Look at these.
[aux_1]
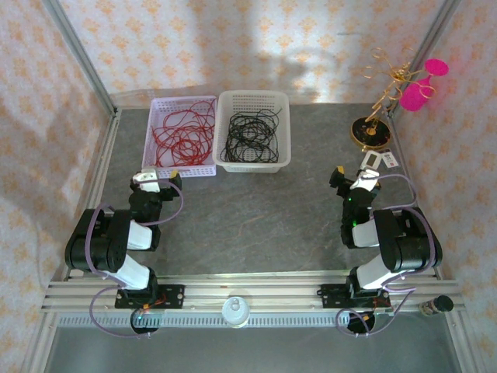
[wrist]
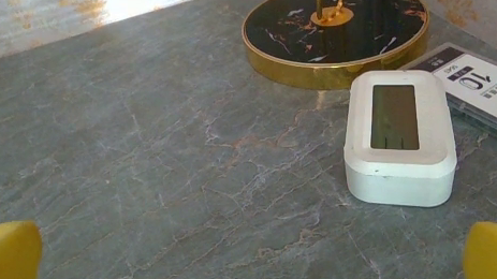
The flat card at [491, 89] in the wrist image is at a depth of 26 centimeters.
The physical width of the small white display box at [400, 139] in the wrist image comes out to 5 centimeters.
